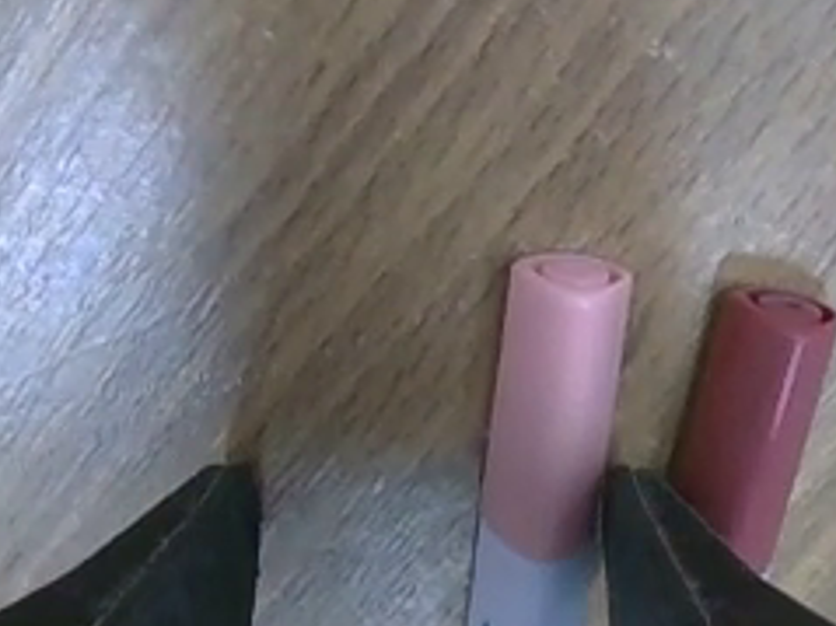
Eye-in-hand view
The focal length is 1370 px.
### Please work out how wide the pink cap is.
Maybe 1.3 cm.

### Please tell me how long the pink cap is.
I'd put the pink cap at 3.3 cm.

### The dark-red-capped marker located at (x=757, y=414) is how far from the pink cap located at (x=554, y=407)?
It comes to 2.1 cm.

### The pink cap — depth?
Estimated at 14.1 cm.

